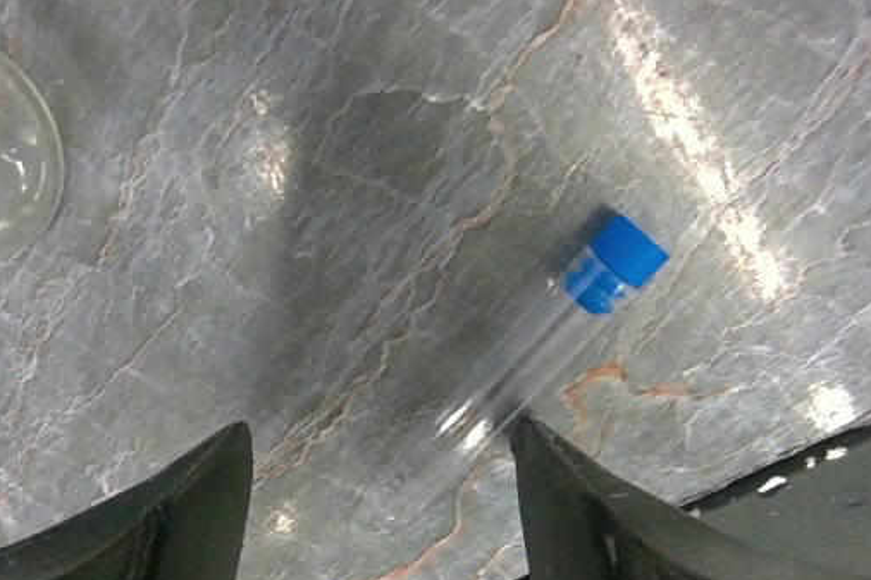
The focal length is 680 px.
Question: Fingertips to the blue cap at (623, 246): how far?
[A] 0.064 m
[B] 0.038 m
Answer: A

